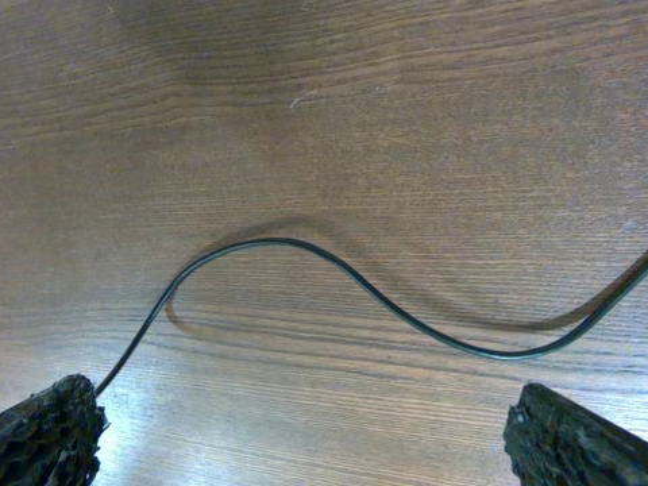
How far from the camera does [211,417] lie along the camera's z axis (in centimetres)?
31.4

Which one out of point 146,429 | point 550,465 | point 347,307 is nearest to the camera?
point 550,465

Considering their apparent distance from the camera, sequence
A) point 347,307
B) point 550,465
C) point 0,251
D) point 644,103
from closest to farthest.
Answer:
point 550,465 → point 644,103 → point 347,307 → point 0,251

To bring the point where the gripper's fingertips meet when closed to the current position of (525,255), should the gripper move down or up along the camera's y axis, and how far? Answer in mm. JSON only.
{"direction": "up", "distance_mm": 28}

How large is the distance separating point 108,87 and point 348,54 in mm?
181

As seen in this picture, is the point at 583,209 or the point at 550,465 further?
the point at 583,209

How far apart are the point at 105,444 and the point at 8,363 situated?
0.12 m

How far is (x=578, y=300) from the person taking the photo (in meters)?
0.23

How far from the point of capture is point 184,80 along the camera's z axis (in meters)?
0.29

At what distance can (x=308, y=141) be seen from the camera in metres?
0.27

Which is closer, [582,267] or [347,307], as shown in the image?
[582,267]

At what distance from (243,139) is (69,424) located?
225 millimetres

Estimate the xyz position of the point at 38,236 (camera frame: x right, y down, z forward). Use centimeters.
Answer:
(-23.4, -0.5, 34.9)

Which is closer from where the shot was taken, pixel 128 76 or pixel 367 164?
pixel 367 164

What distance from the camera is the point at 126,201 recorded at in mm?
318

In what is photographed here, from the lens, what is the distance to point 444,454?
0.26 m

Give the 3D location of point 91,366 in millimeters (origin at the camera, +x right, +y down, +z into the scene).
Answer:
(-188, 100, 346)

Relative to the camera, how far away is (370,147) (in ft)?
0.84

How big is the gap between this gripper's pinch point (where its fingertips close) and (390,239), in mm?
174

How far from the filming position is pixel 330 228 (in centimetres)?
27.0

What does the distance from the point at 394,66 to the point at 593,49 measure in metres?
0.10

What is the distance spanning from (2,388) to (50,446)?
0.40 metres

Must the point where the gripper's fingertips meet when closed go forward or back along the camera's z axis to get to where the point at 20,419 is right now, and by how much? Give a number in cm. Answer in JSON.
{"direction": "back", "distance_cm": 2.5}

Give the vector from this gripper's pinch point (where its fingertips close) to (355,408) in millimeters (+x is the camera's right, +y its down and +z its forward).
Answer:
(23, 70, 183)

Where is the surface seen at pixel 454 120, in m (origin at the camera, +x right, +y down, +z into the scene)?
(0.071, -0.067, 0.241)

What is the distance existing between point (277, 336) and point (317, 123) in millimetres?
139

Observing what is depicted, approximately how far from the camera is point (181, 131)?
297 mm
